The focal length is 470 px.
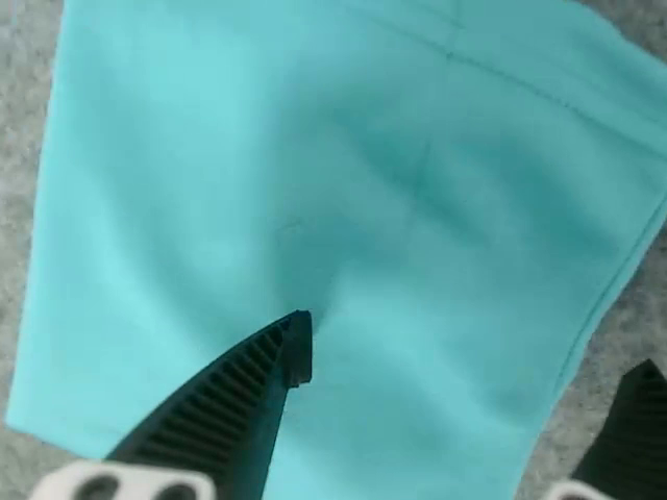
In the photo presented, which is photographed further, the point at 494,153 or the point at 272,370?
the point at 494,153

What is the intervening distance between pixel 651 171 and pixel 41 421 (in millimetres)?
212

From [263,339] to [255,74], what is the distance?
2.91 inches

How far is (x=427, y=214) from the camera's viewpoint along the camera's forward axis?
13.5 centimetres

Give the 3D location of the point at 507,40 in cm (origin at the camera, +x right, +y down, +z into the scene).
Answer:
(4.2, -5.4, 12.1)

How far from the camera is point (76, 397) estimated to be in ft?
0.533

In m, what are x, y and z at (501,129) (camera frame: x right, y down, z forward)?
(0.043, -0.032, 0.126)

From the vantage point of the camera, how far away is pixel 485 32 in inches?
4.78

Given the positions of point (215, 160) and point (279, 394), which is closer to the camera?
point (279, 394)

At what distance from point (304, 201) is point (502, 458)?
103 mm

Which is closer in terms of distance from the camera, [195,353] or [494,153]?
[494,153]

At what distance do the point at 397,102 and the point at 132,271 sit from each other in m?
0.098

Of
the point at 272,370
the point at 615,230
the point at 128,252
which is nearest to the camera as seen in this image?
the point at 272,370

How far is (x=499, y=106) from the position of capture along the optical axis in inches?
4.93

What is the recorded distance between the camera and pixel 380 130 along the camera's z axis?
0.132 m

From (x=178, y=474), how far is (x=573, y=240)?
0.369ft

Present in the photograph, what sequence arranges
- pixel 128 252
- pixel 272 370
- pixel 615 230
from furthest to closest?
pixel 128 252, pixel 615 230, pixel 272 370

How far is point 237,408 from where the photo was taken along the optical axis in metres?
0.095

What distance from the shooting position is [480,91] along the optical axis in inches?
4.92

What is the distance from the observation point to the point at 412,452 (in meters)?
0.155

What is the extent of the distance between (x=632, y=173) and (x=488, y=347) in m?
0.062

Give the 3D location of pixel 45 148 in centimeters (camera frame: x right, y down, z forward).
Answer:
(-9.4, -3.2, 14.9)

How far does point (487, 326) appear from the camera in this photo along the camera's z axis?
0.140 metres
